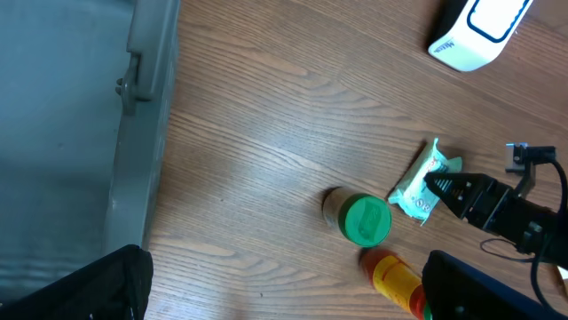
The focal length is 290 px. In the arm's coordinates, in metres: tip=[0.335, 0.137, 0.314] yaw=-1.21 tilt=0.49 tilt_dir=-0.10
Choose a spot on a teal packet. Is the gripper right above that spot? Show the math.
Teal packet: pixel (413, 196)
Going straight down, the gripper lands at: (231, 178)
Offset right in the image: about 0.274 m
Offset up in the image: about -0.027 m
Image right, in the arm's axes = (cos(yaw), sin(yaw)) = (cos(-1.21), sin(-1.21)) = (0.353, -0.936)
Image up, in the arm's axes = (-sin(yaw), cos(yaw)) = (0.936, 0.353)
Move = offset right * image right + offset up * image up = 0.274 * (0.353, -0.936) + (-0.027) * (0.936, 0.353) = (0.071, -0.266) m
New position = tip + move = (0.335, 0.137) + (0.071, -0.266) = (0.406, -0.129) m
Distance to move = sqrt(0.071^2 + (-0.266)^2) = 0.275 m
Lined up (within 0.02 m)? 0.275 >= 0.02, so no
